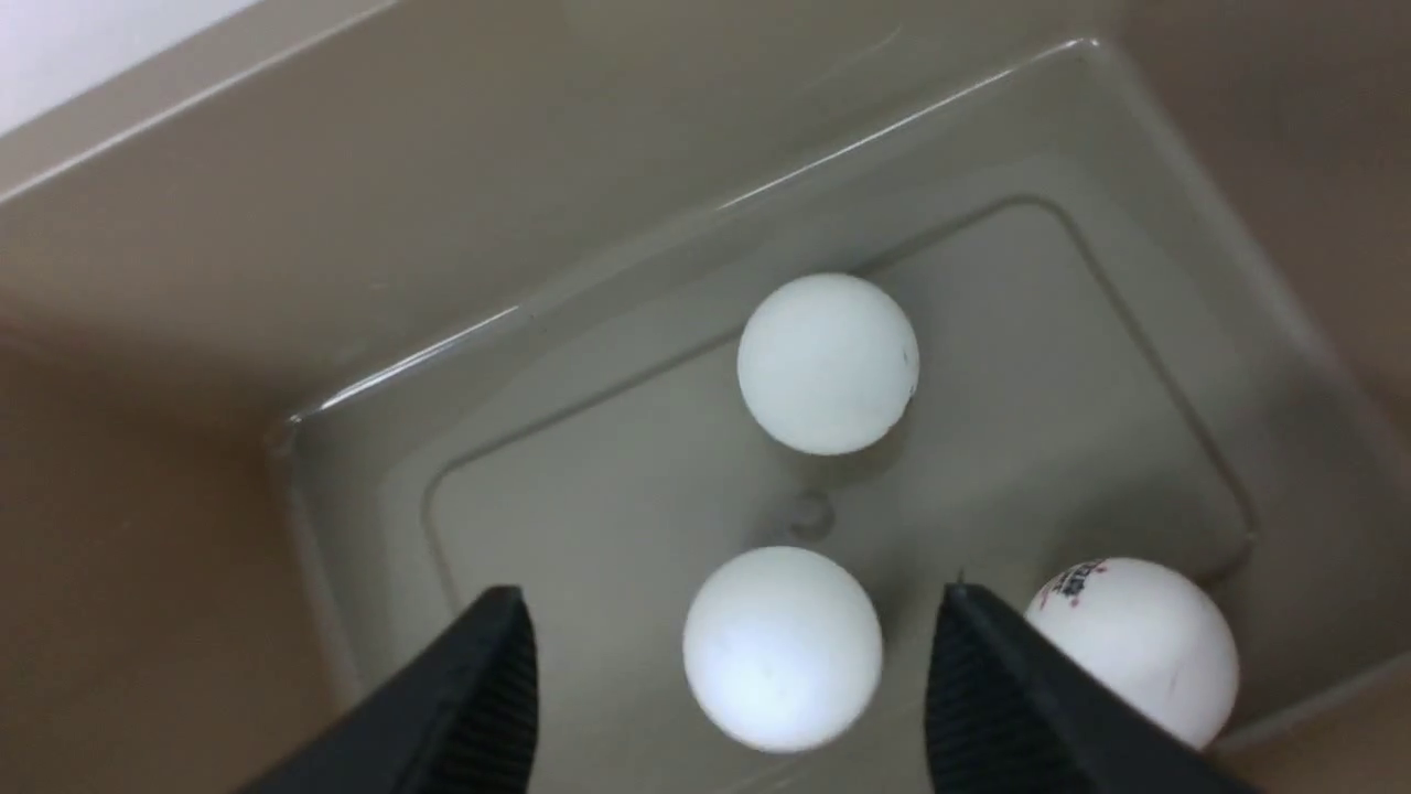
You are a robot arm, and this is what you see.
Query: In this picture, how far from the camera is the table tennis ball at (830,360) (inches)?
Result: ~8.3 in.
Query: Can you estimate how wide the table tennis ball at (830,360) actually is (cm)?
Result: ~4.0 cm.
